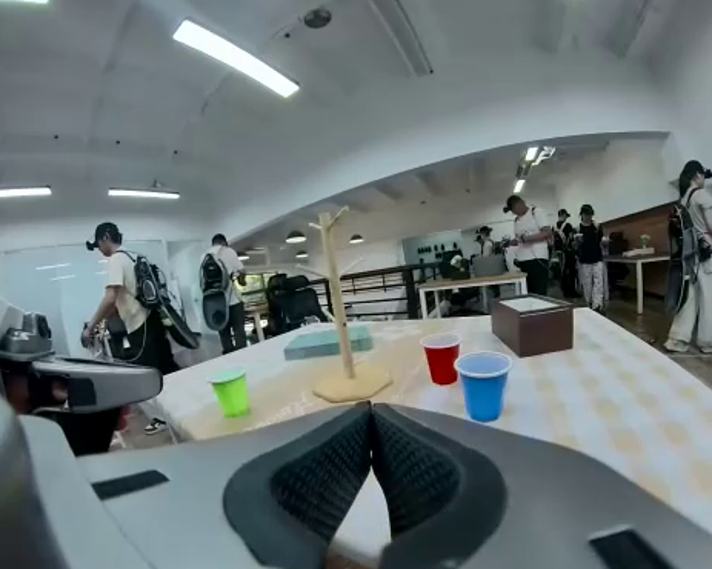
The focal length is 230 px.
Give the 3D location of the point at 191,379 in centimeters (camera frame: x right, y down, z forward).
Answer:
(-49.7, 28.0, 59.5)

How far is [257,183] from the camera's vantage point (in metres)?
4.255

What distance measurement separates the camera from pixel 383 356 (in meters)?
0.604

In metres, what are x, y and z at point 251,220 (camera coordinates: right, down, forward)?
(-2.127, -1.293, 4.462)

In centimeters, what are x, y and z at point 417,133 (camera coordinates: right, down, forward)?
(79.0, -201.4, 270.8)

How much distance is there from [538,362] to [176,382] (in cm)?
95.2

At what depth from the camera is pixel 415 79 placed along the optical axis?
2.555 m

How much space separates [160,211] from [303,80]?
4233 millimetres

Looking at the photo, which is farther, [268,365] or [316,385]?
[268,365]

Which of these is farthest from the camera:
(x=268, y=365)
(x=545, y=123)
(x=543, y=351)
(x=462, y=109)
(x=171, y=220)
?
(x=171, y=220)

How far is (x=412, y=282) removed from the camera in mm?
3078

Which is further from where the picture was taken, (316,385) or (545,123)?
(545,123)

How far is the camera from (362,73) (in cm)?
266.1

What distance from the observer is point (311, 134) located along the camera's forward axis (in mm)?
3494

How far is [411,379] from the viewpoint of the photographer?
446 millimetres

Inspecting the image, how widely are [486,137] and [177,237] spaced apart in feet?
20.562

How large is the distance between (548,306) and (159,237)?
640.4 centimetres

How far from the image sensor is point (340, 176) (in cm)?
335.8

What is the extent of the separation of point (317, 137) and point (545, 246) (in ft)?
12.064

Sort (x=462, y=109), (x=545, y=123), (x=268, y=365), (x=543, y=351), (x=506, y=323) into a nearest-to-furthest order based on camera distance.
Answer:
(x=543, y=351) → (x=506, y=323) → (x=268, y=365) → (x=545, y=123) → (x=462, y=109)

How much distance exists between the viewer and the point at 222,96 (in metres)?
2.660

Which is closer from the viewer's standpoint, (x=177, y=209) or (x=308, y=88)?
(x=308, y=88)

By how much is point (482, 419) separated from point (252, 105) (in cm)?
446.9
